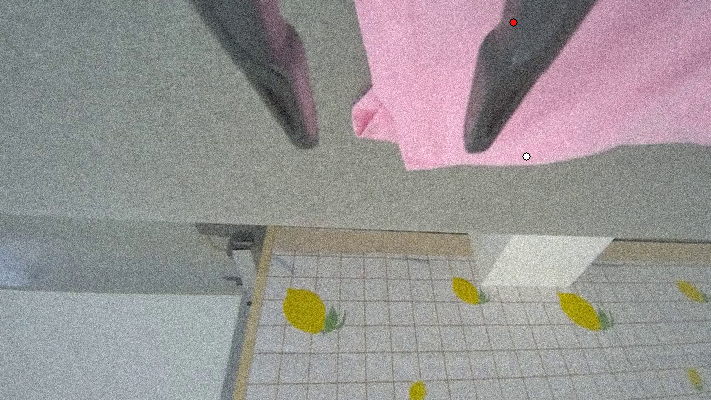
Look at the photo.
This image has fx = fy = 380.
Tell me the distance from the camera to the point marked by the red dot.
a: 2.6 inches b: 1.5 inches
a

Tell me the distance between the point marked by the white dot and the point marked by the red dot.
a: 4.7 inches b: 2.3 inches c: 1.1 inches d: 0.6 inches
a

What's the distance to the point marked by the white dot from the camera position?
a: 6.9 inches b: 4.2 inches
a

